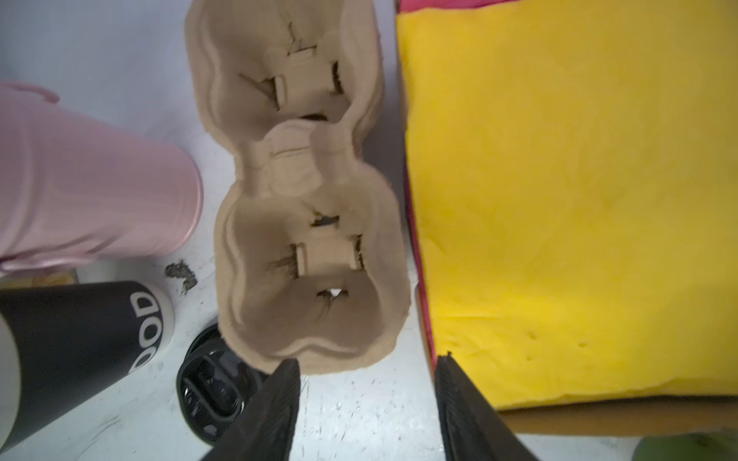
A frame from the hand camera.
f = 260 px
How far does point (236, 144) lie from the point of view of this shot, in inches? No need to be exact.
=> 6in
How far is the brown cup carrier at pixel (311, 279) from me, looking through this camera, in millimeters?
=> 177mm
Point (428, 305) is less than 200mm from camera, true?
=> Yes
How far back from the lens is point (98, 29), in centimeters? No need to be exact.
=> 24cm
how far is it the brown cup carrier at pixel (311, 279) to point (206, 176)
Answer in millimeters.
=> 126mm
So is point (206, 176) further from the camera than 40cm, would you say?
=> No
